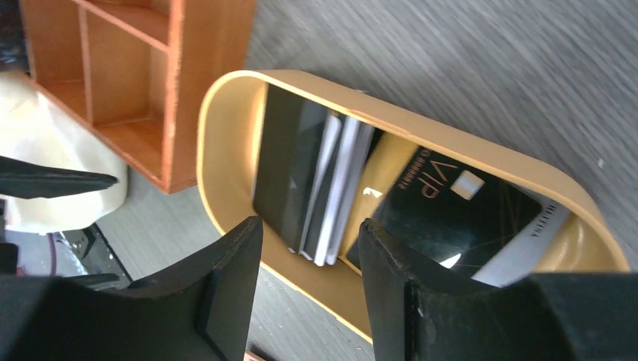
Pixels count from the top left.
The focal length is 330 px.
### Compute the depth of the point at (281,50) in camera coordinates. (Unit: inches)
Depth: 7 inches.

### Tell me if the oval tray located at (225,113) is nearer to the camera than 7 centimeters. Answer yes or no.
No

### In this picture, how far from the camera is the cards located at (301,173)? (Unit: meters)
Roughly 0.17 meters.

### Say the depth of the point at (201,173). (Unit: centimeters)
Roughly 18 centimeters.

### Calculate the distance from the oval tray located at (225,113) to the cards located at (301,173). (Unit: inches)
About 2 inches apart.

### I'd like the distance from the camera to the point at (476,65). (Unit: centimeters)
13 centimeters, roughly.

